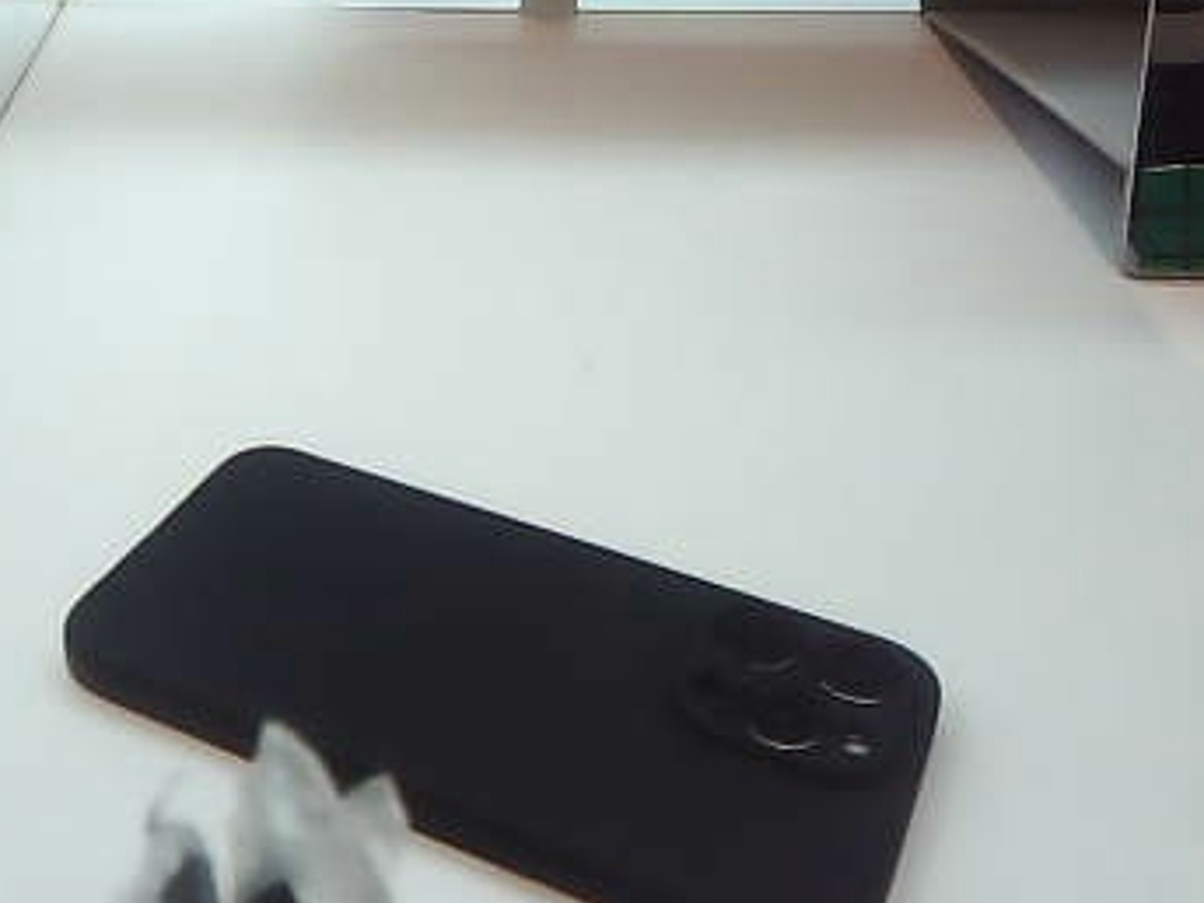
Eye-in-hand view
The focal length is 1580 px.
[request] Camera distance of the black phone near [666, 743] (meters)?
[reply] Close to 0.292 meters.
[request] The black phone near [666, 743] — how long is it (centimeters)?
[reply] 16.0 centimeters, roughly.
